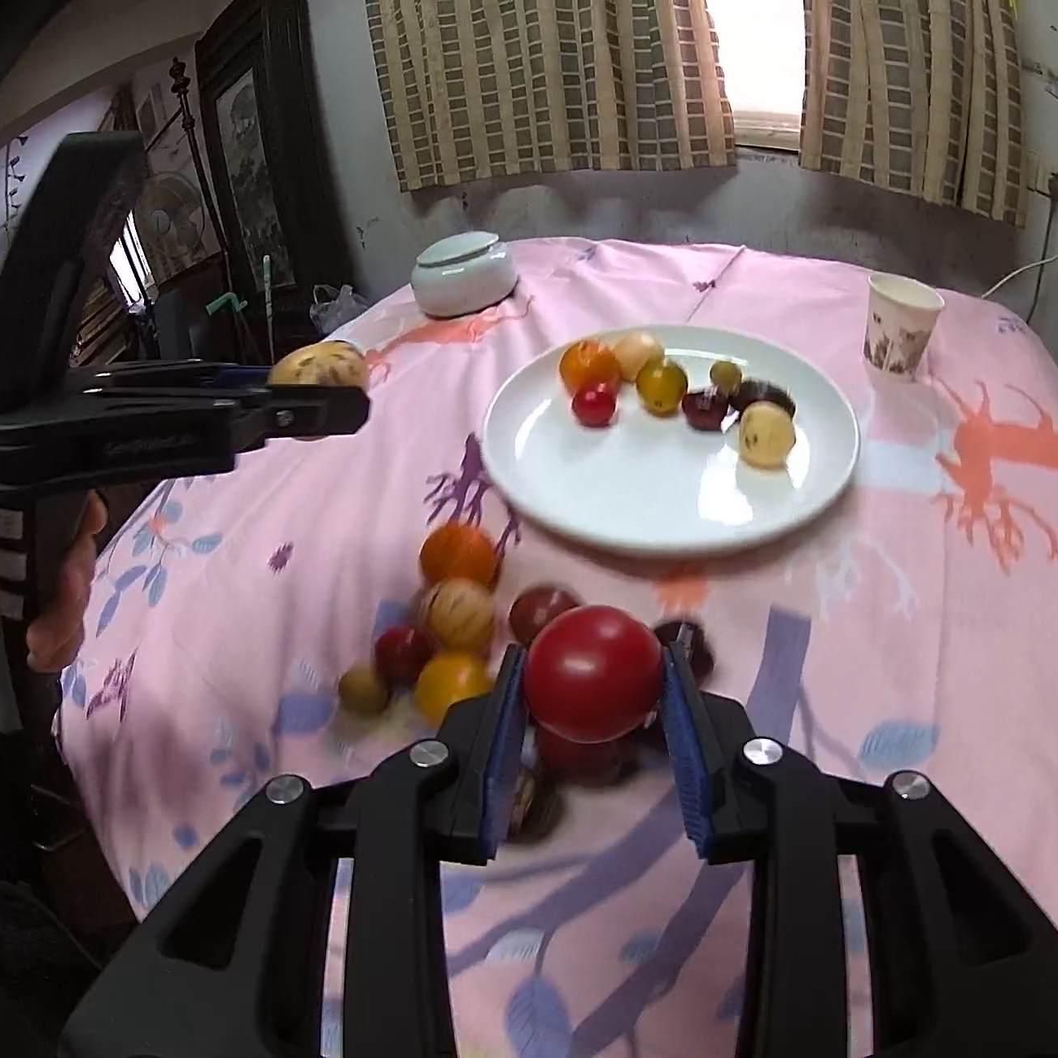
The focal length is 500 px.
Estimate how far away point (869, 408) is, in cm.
35.1
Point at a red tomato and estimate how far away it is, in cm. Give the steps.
Location: (592, 680)
Edge pixels: (523, 673), (660, 673)
Size in the image = 660 − 523 = 137 px
True size ≈ 3.0 cm
Distance from the camera = focal length × true size / size in the image = 500 × 3.0 / 137 = 10.9 cm
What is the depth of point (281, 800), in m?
0.057
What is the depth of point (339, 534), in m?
0.329
